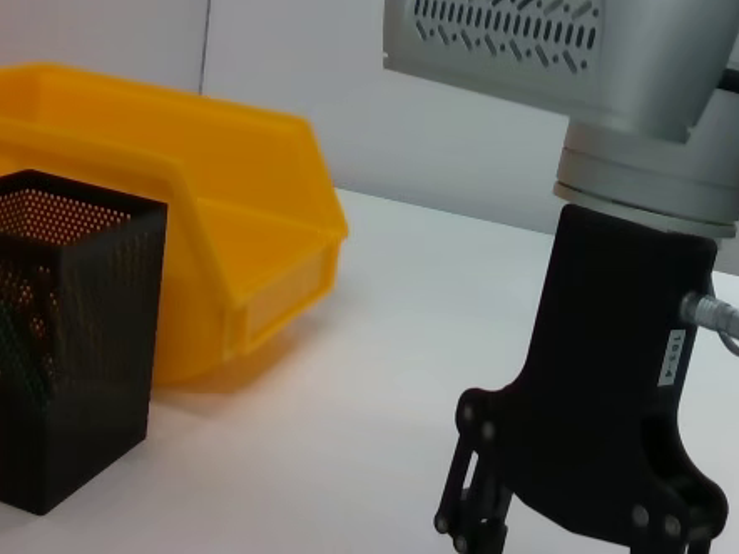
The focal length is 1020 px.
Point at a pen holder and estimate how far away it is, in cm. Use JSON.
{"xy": [50, 260], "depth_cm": 36.6}
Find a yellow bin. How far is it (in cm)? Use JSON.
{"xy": [241, 176], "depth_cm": 59.4}
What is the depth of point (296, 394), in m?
0.52
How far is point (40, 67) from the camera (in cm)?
62.6
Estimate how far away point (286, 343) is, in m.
0.57
